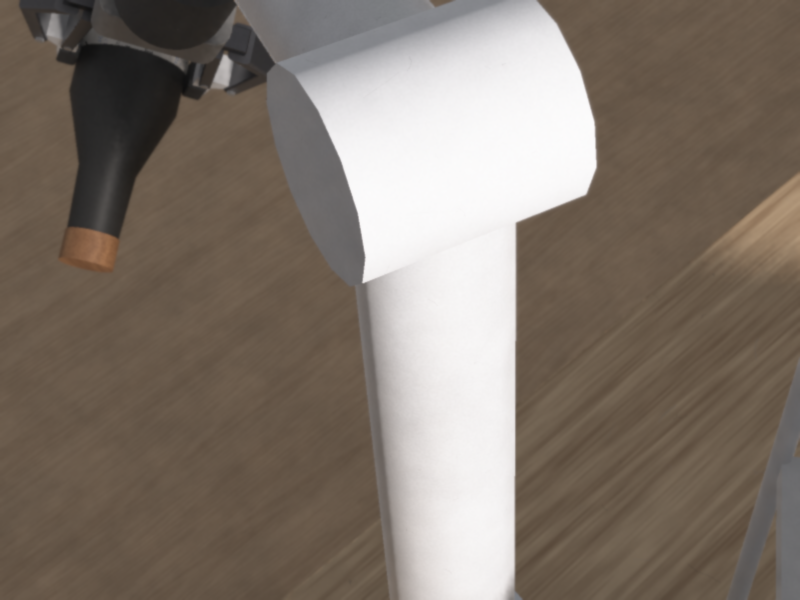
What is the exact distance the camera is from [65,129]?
6.678ft

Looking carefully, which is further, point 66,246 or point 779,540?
point 66,246

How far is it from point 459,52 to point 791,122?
5.568 ft

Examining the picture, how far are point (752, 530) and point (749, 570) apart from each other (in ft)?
0.11

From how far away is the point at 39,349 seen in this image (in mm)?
1800

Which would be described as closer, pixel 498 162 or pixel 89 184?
pixel 498 162

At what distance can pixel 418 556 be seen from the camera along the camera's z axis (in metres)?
0.54

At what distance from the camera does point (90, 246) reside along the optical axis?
2.643ft

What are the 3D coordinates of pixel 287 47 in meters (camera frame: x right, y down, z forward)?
(-0.034, -0.077, 0.458)

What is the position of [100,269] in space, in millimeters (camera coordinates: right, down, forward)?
(-163, -17, 823)

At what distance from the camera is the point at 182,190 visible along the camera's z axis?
1959 mm

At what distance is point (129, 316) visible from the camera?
1.83 meters

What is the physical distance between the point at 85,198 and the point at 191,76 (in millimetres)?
88

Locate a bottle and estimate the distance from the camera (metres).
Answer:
(114, 139), 0.810 metres

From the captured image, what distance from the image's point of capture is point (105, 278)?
6.127 ft

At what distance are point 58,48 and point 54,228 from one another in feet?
3.76

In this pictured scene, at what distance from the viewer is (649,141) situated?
6.545 ft

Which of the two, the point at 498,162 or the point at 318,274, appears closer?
the point at 498,162
